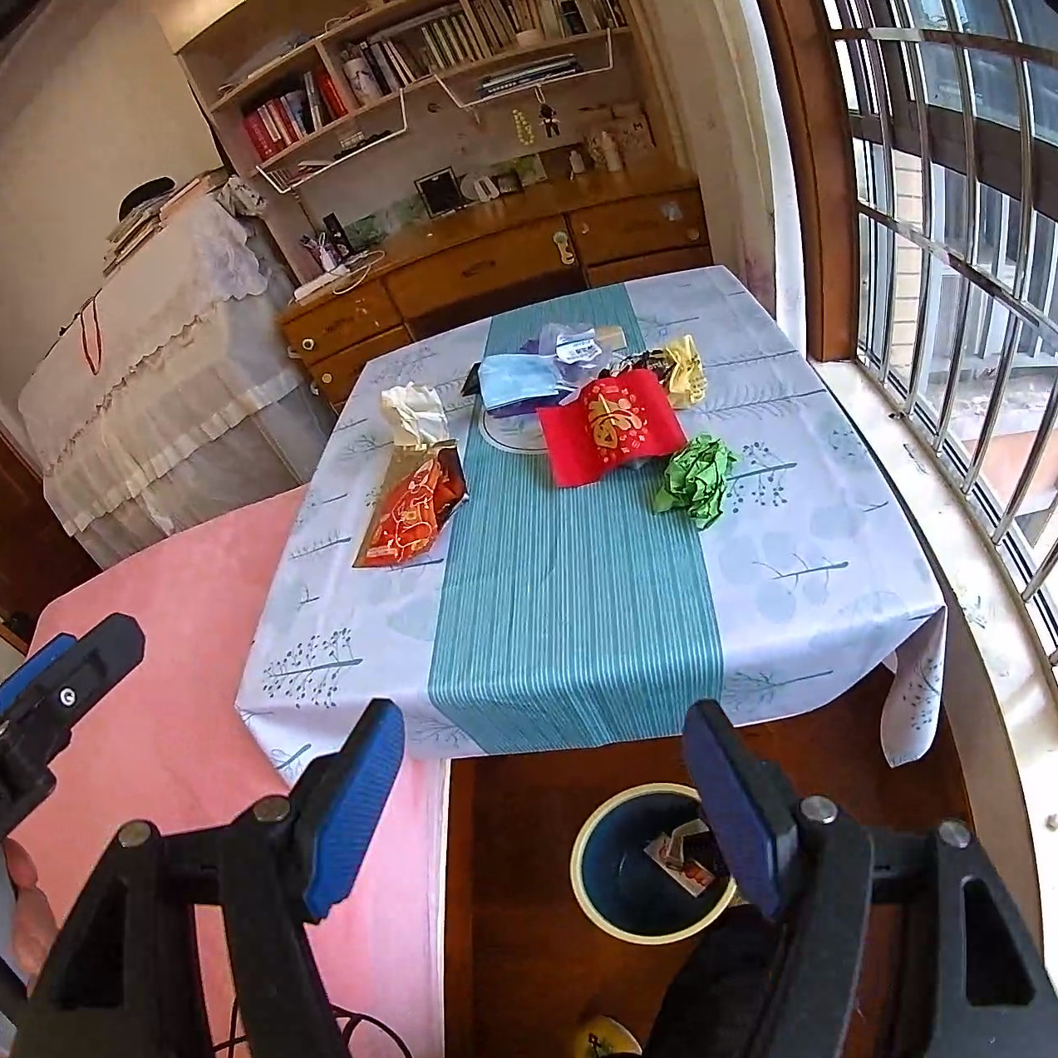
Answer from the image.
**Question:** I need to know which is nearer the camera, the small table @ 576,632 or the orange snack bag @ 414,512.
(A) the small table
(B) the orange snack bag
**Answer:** (A)

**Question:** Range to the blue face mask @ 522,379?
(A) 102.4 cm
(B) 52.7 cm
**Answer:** (B)

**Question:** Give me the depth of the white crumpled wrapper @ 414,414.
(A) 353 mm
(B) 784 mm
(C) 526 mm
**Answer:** (C)

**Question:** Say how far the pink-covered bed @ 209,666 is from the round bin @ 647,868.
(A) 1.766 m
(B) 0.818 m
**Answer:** (B)

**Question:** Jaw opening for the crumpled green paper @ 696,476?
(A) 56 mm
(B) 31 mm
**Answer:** (A)

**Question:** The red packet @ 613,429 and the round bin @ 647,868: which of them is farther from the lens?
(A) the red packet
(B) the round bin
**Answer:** (B)

